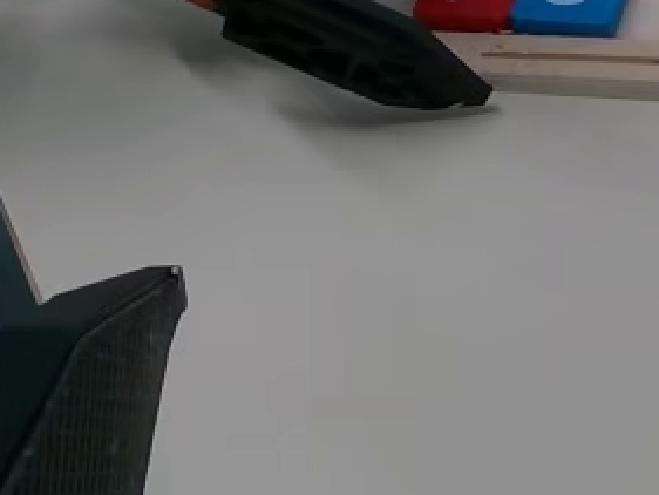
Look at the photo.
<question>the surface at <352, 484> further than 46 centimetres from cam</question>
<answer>nope</answer>
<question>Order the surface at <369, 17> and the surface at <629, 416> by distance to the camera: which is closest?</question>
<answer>the surface at <629, 416></answer>
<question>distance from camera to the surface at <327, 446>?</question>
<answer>about 21.8 centimetres</answer>
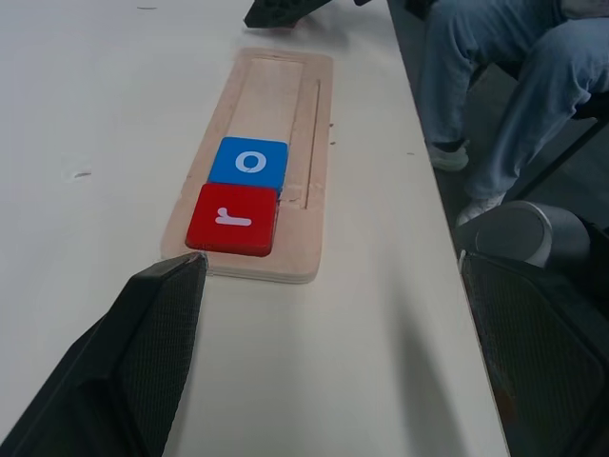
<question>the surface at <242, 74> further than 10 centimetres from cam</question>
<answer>yep</answer>
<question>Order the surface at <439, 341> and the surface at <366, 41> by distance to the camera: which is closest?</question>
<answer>the surface at <439, 341></answer>
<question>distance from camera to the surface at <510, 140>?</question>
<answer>about 93.2 centimetres</answer>
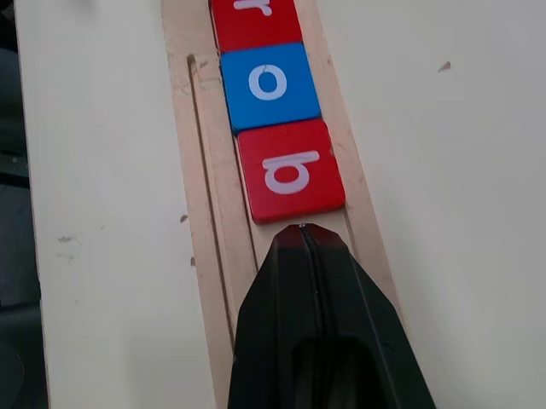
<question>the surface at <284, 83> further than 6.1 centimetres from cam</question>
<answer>yep</answer>
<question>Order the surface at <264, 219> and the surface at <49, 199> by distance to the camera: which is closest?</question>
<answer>the surface at <264, 219></answer>
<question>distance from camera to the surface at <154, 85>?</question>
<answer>about 15.2 centimetres</answer>
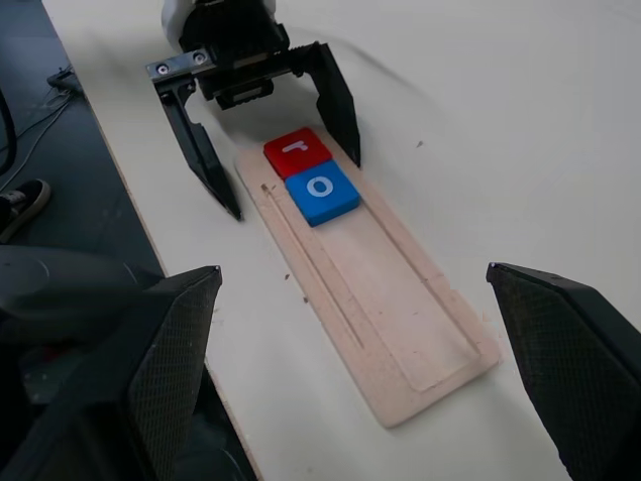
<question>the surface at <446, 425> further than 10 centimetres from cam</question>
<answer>yep</answer>
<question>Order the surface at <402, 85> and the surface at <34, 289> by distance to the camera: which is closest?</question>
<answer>the surface at <402, 85></answer>
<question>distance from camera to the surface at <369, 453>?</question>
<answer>about 16.8 centimetres</answer>
